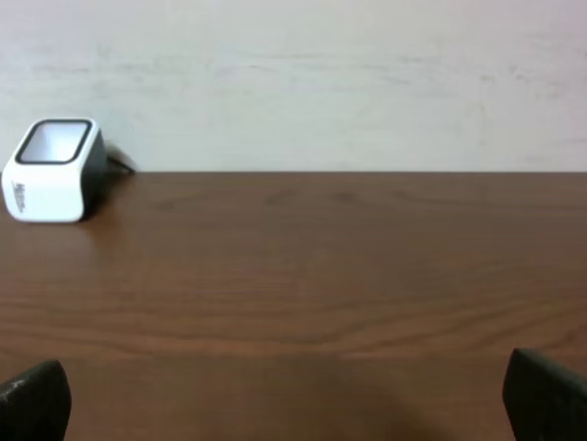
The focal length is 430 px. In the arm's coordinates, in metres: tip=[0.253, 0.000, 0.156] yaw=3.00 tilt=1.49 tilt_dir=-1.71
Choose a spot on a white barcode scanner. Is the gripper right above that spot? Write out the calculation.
White barcode scanner: pixel (55, 172)
Going straight down, the gripper lands: below the image
Error right in the image ≈ -0.241 m
Error up in the image ≈ 0.369 m
Image right, in the arm's axes = (cos(yaw), sin(yaw)) = (cos(3.00), sin(3.00)) = (-0.990, 0.141)
Image up, in the arm's axes = (-sin(yaw), cos(yaw)) = (-0.141, -0.990)
Move = error right × image right + error up × image up = -0.241 × (-0.990, 0.141) + 0.369 × (-0.141, -0.990) = (0.187, -0.399) m
Target = tip + move = (0.253, 0.000) + (0.187, -0.399) = (0.440, -0.399) m
Distance to move = √(0.187² + (-0.399)²) = 0.441 m
Lined up (within 0.02 m)? 0.441 ≥ 0.02, so no
